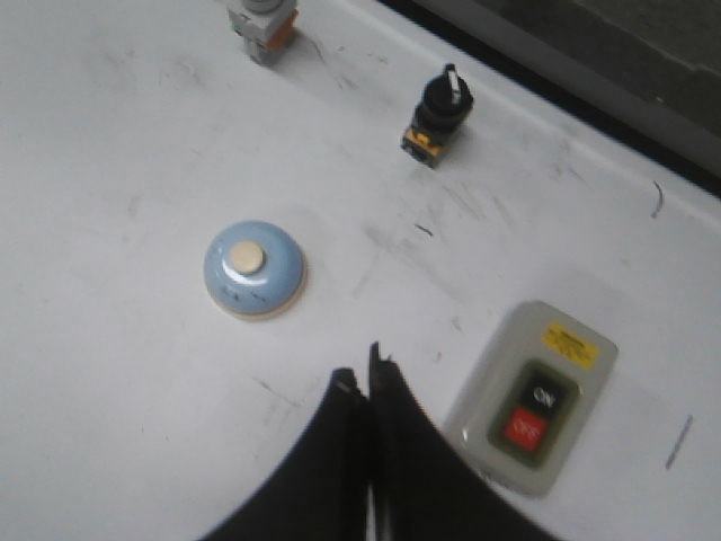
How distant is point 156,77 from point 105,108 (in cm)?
4.0

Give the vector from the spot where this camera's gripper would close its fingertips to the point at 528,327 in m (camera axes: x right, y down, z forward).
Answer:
(0.091, 0.006, 0.188)

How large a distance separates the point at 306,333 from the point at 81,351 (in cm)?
13.4

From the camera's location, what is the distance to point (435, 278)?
1.187 ft

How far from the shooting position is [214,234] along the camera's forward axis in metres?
0.36

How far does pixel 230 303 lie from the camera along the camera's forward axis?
0.32 meters

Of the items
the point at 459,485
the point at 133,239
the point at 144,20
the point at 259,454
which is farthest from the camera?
the point at 144,20

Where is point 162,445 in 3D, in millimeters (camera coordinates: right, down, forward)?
(-113, 109, 324)

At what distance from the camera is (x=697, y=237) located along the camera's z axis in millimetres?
379

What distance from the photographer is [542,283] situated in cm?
36.5

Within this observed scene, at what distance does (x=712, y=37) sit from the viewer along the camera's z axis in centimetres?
30.8

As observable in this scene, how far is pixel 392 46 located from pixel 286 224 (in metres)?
0.15

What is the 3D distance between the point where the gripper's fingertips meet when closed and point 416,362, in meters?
0.23

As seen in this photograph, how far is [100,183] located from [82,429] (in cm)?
15.4

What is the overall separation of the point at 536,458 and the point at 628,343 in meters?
0.12

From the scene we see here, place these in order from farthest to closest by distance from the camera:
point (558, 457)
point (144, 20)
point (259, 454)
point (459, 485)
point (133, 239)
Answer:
point (144, 20)
point (133, 239)
point (259, 454)
point (558, 457)
point (459, 485)

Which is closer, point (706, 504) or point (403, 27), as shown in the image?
point (706, 504)

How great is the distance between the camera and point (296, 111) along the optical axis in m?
0.39

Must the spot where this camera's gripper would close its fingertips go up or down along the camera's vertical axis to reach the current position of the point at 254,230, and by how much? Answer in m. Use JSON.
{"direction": "up", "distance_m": 0.048}

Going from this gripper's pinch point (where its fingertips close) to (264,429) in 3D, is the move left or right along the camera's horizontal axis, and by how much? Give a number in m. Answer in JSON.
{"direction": "left", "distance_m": 0.058}

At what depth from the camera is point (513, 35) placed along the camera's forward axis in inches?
14.75

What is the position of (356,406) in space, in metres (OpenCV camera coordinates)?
(0.000, 0.025, 0.094)

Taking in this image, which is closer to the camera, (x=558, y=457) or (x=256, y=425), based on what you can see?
(x=558, y=457)

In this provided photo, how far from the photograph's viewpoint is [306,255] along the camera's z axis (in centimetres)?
36.0

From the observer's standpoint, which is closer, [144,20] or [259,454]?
[259,454]

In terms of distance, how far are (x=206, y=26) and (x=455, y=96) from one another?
0.20m

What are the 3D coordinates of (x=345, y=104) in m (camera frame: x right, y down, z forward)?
(-0.008, -0.108, 0.391)
